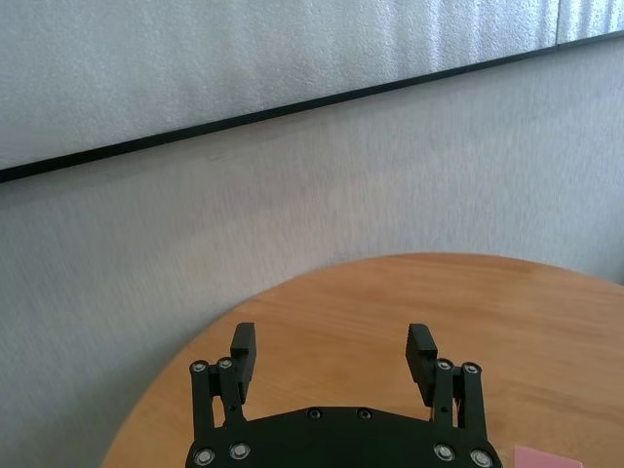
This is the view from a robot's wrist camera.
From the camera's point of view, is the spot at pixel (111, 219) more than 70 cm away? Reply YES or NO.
NO

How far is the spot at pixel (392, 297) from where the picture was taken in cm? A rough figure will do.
~50 cm

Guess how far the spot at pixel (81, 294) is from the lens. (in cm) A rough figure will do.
~44 cm

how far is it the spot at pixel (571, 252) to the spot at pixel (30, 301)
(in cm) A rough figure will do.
~120 cm

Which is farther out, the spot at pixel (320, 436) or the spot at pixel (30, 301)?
The spot at pixel (30, 301)

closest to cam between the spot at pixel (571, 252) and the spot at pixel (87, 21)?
The spot at pixel (87, 21)

